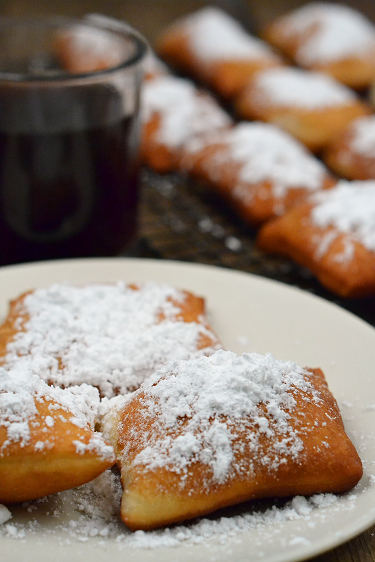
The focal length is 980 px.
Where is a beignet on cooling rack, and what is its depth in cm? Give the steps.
Location: (255, 169)
Endpoints: (183, 153), (331, 185)
Size in pixels = sqrt((331 - 183)**2 + (185 - 153)**2) = 151 px
True size ~ 8.4 cm
Depth = focal length * true size / size in pixels = 980 * 8.4 / 151 = 54.5 cm
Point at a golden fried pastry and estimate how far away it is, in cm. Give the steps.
Location: (227, 437)
Endpoints: (116, 453), (340, 421)
Size in pixels = sqrt((340 - 116)**2 + (453 - 421)**2) = 226 px
True size ~ 6.7 cm
Depth = focal length * true size / size in pixels = 980 * 6.7 / 226 = 29.1 cm
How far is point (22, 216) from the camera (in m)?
0.45
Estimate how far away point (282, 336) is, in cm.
37.2
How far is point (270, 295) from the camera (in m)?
0.40
